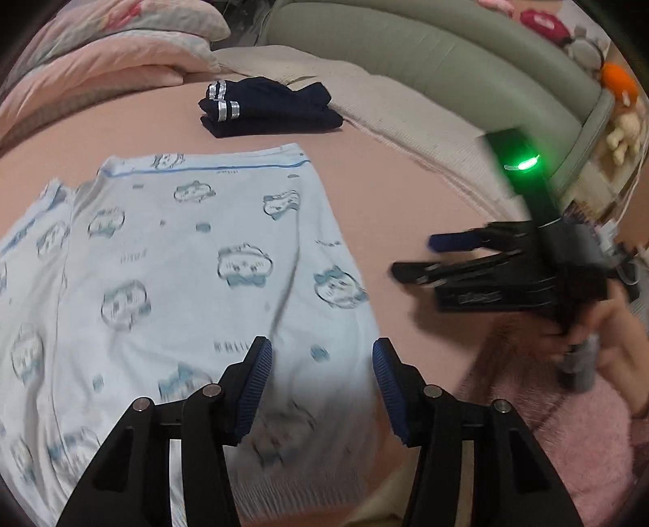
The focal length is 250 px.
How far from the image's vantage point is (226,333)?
0.413ft

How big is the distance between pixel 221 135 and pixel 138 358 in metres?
0.28

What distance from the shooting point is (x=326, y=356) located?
0.14 m

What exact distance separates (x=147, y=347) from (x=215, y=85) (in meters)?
0.37

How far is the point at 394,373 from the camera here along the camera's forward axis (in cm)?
9.2

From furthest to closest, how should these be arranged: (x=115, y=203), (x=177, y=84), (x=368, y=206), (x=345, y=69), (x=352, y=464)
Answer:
1. (x=345, y=69)
2. (x=177, y=84)
3. (x=368, y=206)
4. (x=115, y=203)
5. (x=352, y=464)

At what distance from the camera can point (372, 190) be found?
267 mm

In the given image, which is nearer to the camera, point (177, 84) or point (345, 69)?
point (177, 84)

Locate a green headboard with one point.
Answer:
(426,57)

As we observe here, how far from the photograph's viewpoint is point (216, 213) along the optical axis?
0.18 m

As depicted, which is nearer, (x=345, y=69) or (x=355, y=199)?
(x=355, y=199)

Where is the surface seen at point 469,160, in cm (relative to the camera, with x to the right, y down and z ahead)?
(25.2, -19.8, 34.1)

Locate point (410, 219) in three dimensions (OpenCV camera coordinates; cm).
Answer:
(9.5, -6.0, 25.3)

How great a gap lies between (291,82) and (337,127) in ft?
1.04

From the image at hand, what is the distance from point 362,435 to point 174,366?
10.6 centimetres

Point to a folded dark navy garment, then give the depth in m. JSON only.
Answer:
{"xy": [270, 108], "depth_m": 0.271}

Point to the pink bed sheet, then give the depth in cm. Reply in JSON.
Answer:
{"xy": [385, 191], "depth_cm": 27.6}

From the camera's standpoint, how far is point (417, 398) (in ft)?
0.25

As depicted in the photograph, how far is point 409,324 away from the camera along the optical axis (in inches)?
6.75

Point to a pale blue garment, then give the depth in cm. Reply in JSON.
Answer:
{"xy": [170, 260], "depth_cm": 14.3}

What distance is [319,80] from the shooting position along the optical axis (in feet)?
1.63
